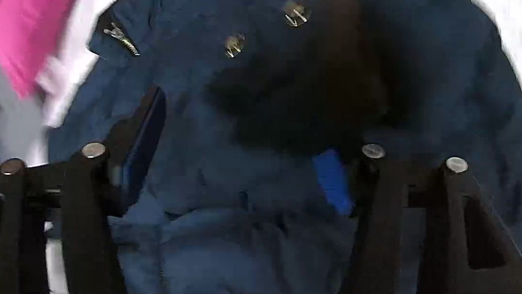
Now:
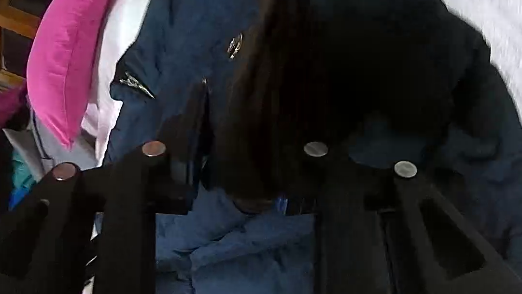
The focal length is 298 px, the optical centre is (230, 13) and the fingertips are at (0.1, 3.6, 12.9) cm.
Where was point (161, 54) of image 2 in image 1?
[156, 11]
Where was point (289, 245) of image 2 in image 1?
[296, 212]
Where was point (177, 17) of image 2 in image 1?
out of view
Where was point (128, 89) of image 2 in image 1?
[111, 41]
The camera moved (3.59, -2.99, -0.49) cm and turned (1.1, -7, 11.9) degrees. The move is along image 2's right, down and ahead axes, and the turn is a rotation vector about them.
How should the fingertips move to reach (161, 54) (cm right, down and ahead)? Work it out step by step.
Match in image 1: (156, 11)
Lens distortion: small
Without the rotation = (156, 11) rotated by (-1.1, 7, -11.9) degrees = (195, 28)
Shift in x = 195 − 161 = 34 px
Pixels from centre = 195 − 230 = -35 px
Depth = (focal length × move right − pixels from centre × move ahead) ÷ shift = (298 × 3.59 − (-35) × (-0.49)) ÷ 34 = (1069.82 − 17.15) ÷ 34 = 1052.67 ÷ 34 = 31.0 cm
Right of the camera ≈ -7.4 cm
Down from the camera ≈ 4.4 cm
Offset = (right, down, depth) − fingertips = (-7.4, 4.4, 31.0) − (0.1, 3.6, 12.9) = (-7.5, 0.8, 18.1) cm
Between the fingers? no
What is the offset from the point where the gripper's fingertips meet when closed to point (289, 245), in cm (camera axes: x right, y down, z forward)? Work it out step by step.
Match in image 1: (296, 212)
Lens distortion: large, but it has little effect on this depth
Without the rotation = (296, 212) rotated by (-1.1, 7, -11.9) degrees = (380, 207)
Shift in x = 380 − 289 = 91 px
Pixels from centre = 380 − 230 = 150 px
Depth = (focal length × move right − pixels from centre × move ahead) ÷ shift = (298 × 3.59 − 150 × (-0.49)) ÷ 91 = (1069.82 − (-73.5)) ÷ 91 = 1143.32 ÷ 91 = 12.6 cm
Right of the camera ≈ 3.2 cm
Down from the camera ≈ 12.9 cm
Offset = (right, down, depth) − fingertips = (3.2, 12.9, 12.6) − (0.1, 3.6, 12.9) = (3.1, 9.3, -0.3) cm
Between the fingers? no
